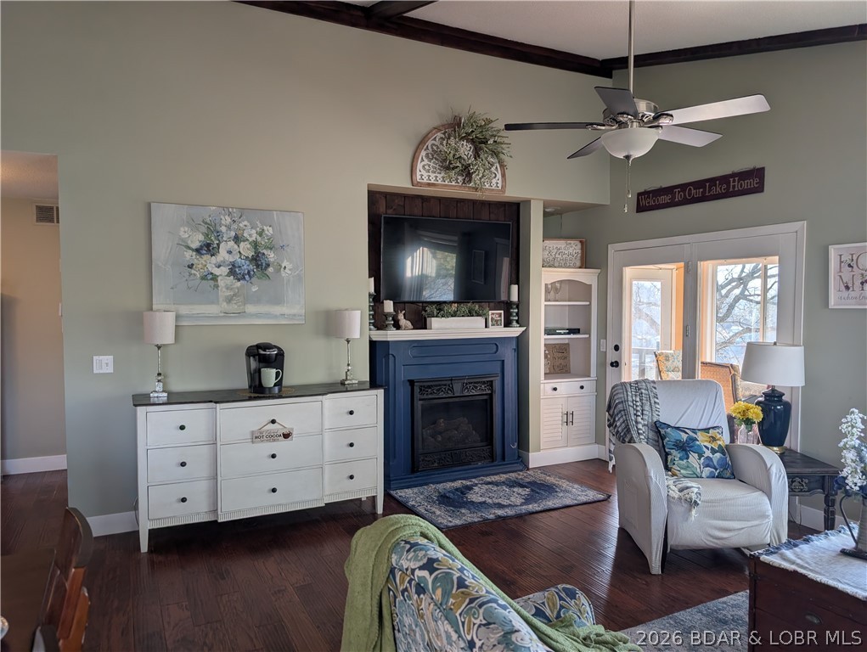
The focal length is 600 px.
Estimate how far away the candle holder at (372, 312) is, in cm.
504.7
